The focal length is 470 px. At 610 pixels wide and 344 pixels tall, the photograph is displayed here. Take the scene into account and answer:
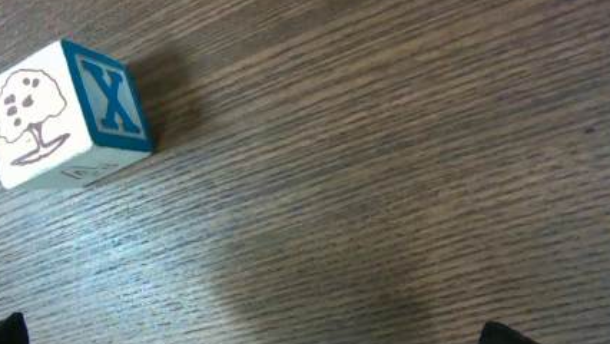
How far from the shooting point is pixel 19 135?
112mm

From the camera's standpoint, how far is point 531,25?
0.385ft

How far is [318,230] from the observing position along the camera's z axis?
0.126 meters

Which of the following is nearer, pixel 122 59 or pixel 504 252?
pixel 504 252

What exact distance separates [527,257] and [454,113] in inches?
1.50

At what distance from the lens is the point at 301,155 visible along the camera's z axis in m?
0.128

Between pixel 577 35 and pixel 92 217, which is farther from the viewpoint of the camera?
pixel 92 217

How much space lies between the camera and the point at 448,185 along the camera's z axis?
120 millimetres

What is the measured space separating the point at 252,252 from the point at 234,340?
0.084ft

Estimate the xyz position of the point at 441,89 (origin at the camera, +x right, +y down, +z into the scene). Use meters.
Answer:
(0.034, -0.021, 0.121)

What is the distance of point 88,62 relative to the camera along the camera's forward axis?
120 millimetres

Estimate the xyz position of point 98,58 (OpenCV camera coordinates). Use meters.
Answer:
(-0.058, -0.032, 0.125)

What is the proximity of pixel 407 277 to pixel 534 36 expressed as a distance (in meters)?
0.066

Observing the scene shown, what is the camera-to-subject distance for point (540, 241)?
11.6 centimetres

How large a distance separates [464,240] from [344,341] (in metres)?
0.040

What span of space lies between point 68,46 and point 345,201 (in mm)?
83

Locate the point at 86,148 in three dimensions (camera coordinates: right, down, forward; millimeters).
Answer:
(-54, -6, 109)

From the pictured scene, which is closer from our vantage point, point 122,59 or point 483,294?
point 483,294

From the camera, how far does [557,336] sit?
114 millimetres

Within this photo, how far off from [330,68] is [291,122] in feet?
0.059

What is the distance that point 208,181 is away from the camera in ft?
0.437
